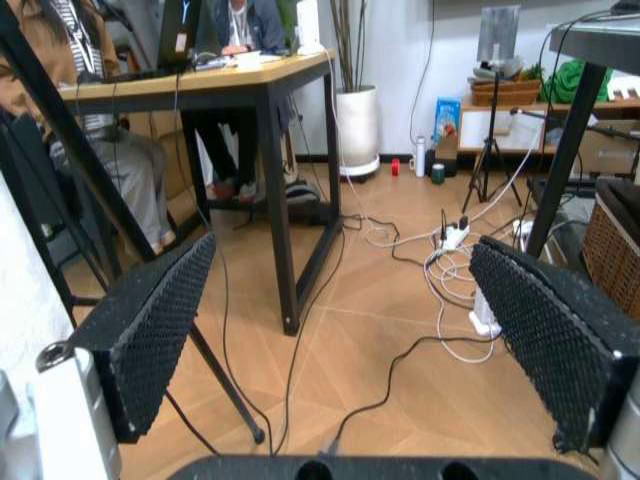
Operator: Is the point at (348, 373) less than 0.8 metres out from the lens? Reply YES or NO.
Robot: NO.
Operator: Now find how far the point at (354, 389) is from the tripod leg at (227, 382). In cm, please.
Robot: 44.0 centimetres.
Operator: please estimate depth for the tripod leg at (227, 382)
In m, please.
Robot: 0.784 metres.
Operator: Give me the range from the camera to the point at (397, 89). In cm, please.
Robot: 251.1 centimetres.
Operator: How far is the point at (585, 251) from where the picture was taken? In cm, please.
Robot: 119.1 centimetres.
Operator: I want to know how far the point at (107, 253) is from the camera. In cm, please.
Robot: 143.5 centimetres.
